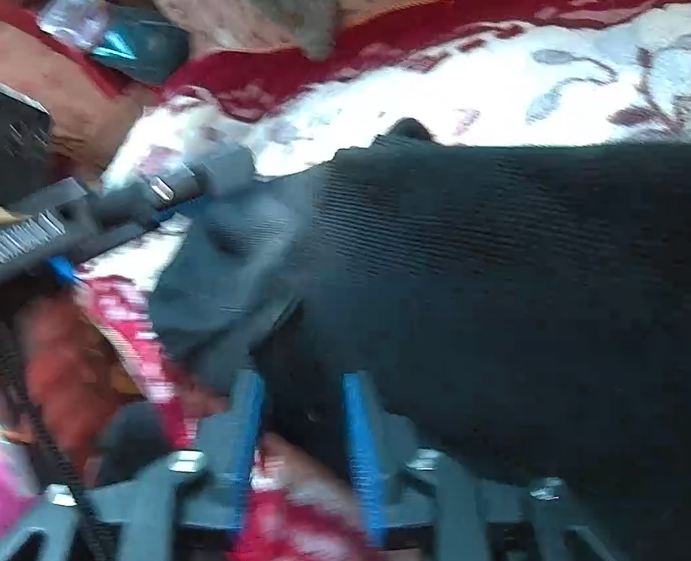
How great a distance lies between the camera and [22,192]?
0.523 ft

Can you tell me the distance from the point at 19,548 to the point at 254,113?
2.009 feet

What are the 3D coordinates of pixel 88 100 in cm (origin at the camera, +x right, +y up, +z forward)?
(-97.7, 71.3, 122.6)

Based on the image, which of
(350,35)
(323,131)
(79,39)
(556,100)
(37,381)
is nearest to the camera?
(37,381)

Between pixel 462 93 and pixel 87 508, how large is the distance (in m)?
0.260

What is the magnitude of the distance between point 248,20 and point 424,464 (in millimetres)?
707

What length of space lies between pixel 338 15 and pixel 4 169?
1.453ft

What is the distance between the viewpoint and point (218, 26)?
0.638 m

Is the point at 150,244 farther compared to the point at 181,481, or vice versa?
the point at 150,244

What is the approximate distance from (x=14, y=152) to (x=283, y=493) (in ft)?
0.736

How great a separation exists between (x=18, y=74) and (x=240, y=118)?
132.6 cm

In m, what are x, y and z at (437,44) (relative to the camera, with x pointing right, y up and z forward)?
(0.082, 0.194, 0.291)

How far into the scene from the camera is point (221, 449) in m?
0.081

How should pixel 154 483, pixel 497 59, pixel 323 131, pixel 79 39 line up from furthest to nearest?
pixel 79 39, pixel 323 131, pixel 497 59, pixel 154 483

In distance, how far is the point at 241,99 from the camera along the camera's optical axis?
0.576 meters

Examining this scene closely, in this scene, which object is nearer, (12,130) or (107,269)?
(12,130)

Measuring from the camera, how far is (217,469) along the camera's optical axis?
0.075 meters

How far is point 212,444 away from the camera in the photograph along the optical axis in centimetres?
8.3

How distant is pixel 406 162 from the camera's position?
0.433ft

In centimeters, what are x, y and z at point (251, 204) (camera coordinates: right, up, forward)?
(-6.3, 5.1, 26.5)

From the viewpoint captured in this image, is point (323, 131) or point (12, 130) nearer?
point (12, 130)

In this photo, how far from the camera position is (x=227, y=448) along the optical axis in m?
0.081

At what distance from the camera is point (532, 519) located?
0.059 m
